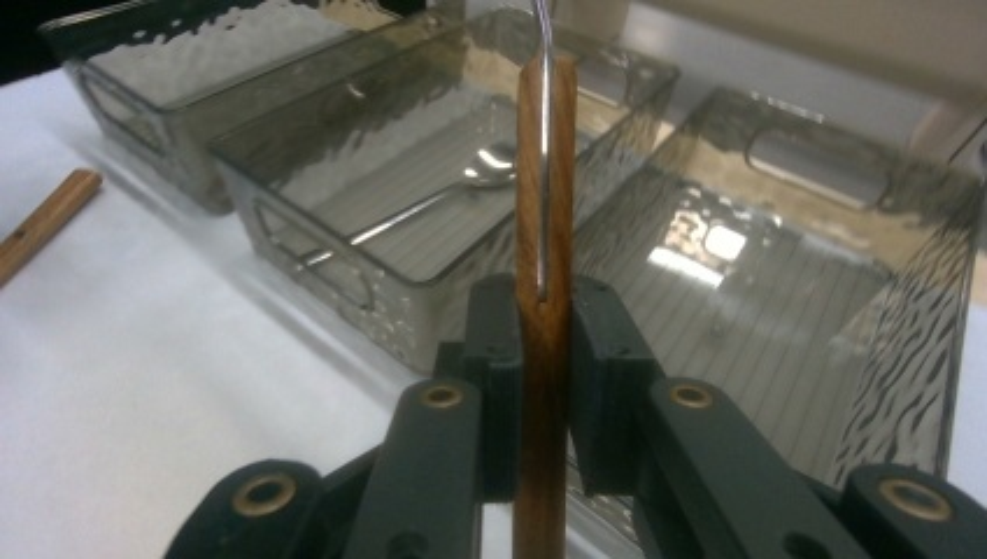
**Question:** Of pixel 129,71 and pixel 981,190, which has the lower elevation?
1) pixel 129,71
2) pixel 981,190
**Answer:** 1

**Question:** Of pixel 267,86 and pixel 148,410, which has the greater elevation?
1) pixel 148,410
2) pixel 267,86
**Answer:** 2

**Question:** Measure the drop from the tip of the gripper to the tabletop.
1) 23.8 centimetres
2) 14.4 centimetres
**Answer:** 2

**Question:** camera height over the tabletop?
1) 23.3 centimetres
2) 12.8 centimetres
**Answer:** 1

